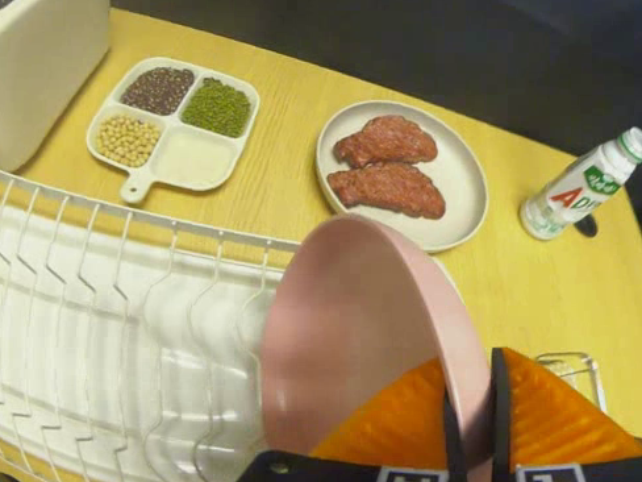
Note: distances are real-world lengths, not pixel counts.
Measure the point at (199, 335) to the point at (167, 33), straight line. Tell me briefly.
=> I'd say 45.4 centimeters.
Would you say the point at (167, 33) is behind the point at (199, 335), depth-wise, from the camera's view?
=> Yep.
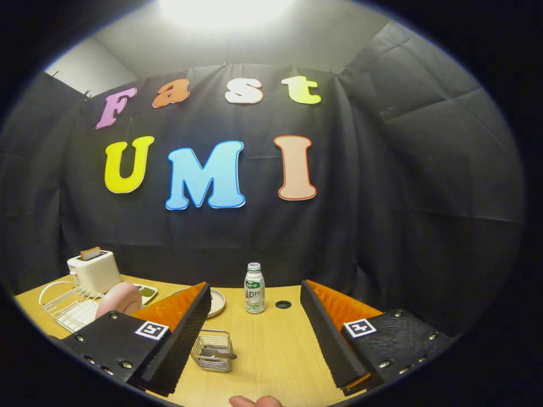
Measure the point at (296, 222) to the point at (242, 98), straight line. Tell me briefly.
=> I'd say 70.6 centimeters.
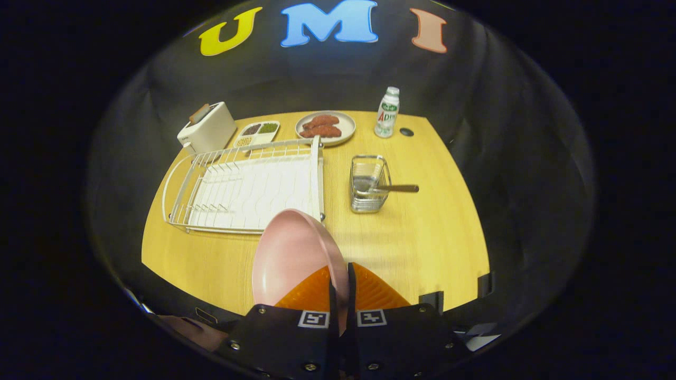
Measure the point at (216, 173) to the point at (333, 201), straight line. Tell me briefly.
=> I'd say 39.9 centimeters.
